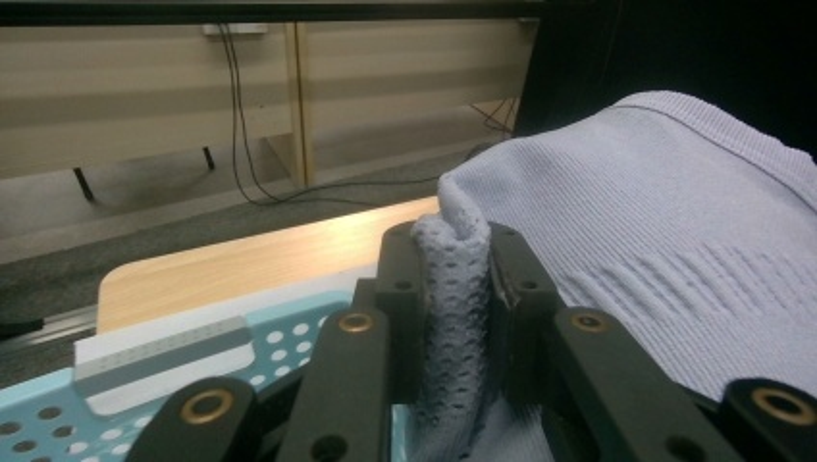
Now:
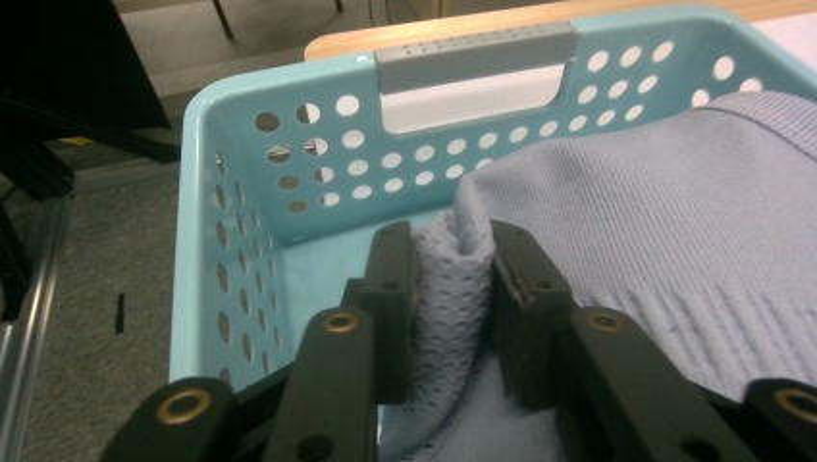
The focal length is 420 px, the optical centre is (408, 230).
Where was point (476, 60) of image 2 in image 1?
[168, 359]
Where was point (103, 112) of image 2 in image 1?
out of view
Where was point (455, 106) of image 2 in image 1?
hidden
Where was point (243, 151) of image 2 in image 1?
out of view
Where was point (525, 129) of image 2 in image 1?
hidden
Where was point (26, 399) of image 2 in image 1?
out of view
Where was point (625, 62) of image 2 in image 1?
[300, 333]
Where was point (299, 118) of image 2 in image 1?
[0, 432]
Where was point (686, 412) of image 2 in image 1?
on the gripper
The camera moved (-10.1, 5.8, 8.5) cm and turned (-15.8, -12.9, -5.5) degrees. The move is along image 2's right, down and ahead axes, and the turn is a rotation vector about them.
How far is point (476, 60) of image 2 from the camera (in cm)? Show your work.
Match in image 1: (168, 359)
Lens distortion: small
Without the rotation = (168, 359) rotated by (15.8, 12.9, 5.5) degrees = (283, 217)
Shift in x = 283 − 476 = -193 px
Pixels from centre = 283 − 408 = -125 px
Depth = (focal length × move right − pixels from centre × move ahead) ÷ shift = (420 × (-10.1) − (-125) × 8.5) ÷ (-193) = (-4242 − (-1062.5)) ÷ (-193) = -3179.5 ÷ (-193) = 16.5 cm
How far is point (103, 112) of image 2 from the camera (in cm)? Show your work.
Match in image 1: out of view, so can't triangulate
Depth ≈ 101.1 cm
